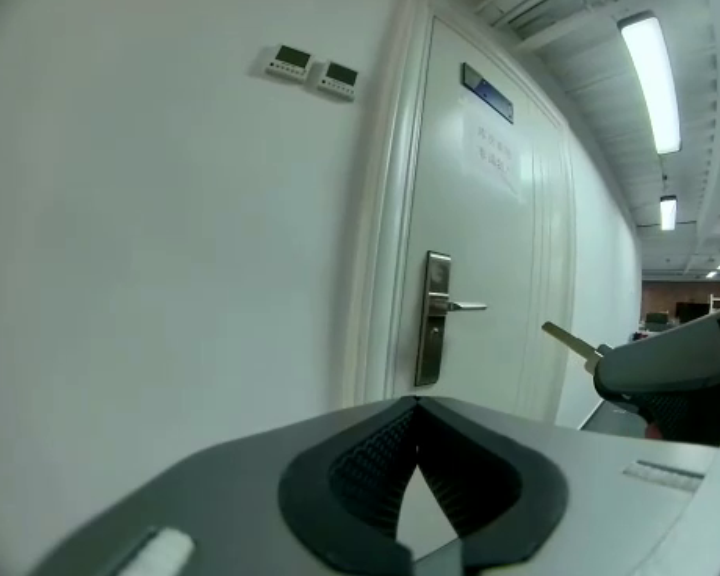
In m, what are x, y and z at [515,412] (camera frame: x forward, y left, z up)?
(0.724, -0.576, -0.495)

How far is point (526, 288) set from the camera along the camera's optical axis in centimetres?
70.8

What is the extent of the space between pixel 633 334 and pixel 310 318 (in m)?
4.158

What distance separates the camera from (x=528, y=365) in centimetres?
73.7

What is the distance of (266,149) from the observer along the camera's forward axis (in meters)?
0.390

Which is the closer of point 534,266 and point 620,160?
point 534,266

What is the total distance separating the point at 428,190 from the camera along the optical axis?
0.530 metres

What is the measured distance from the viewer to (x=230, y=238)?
38.2 cm

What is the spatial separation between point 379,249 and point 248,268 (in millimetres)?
243

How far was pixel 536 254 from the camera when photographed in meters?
0.725

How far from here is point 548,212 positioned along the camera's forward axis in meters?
0.759

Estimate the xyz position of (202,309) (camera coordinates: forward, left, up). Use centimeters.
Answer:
(37.0, 25.7, -3.4)

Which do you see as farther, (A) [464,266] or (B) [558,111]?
(B) [558,111]

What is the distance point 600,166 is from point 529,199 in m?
1.498

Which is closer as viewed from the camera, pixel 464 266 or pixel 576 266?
pixel 464 266

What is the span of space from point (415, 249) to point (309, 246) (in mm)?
237

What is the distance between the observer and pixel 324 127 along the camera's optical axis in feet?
1.391
